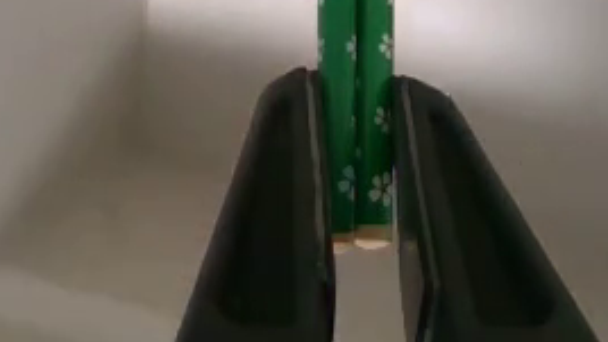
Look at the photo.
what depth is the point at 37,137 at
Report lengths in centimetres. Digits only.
28.8
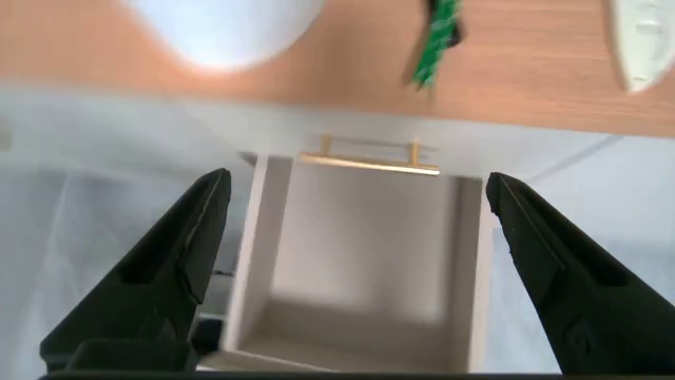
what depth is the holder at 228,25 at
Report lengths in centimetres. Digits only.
20.2
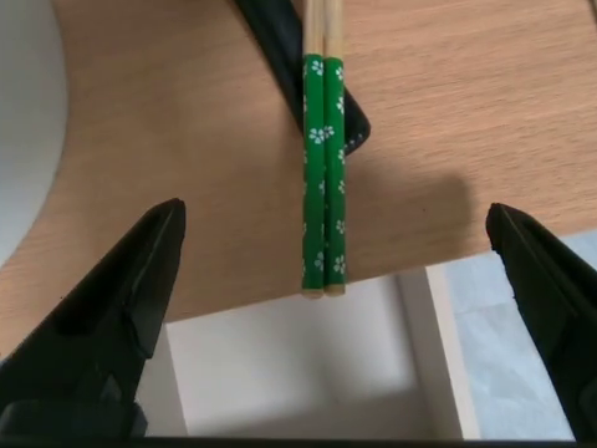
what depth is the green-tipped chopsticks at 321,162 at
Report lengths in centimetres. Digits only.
12.8
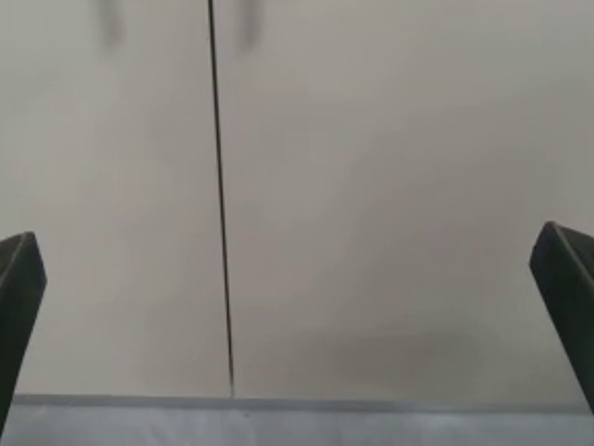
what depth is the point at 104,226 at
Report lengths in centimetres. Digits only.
47.5
